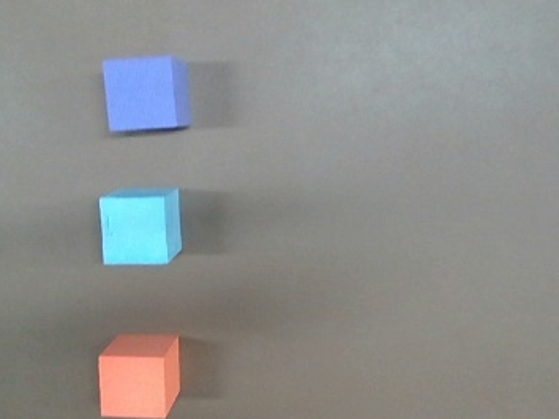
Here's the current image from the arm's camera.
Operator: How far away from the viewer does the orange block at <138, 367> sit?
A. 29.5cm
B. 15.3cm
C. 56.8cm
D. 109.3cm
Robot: C
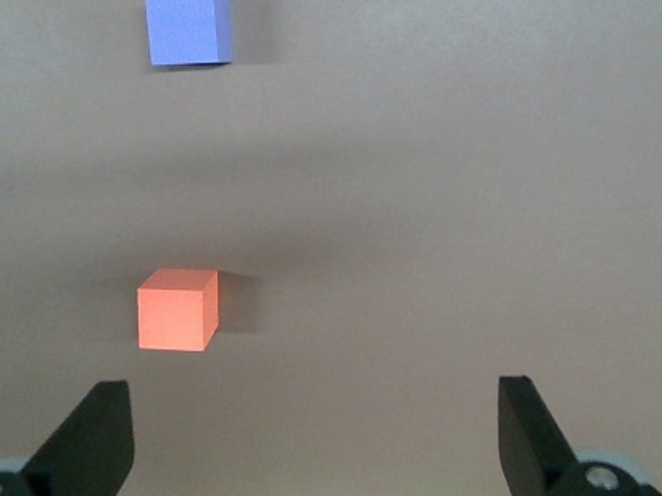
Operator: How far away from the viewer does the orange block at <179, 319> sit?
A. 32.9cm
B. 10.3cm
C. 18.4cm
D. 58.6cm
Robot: D
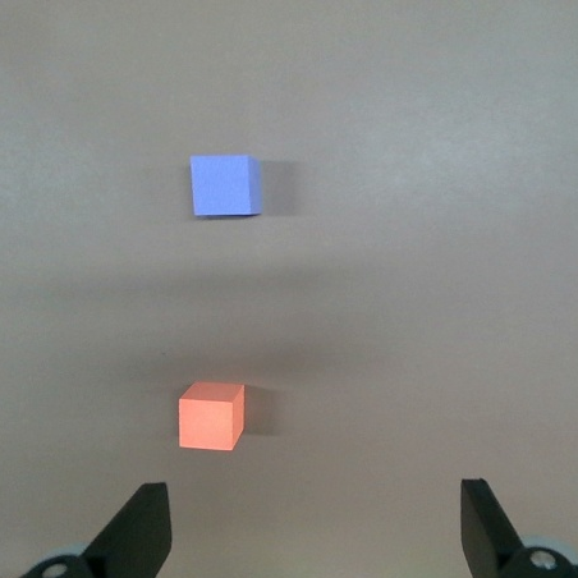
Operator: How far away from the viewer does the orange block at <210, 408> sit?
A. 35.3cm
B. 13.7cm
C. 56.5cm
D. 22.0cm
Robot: C
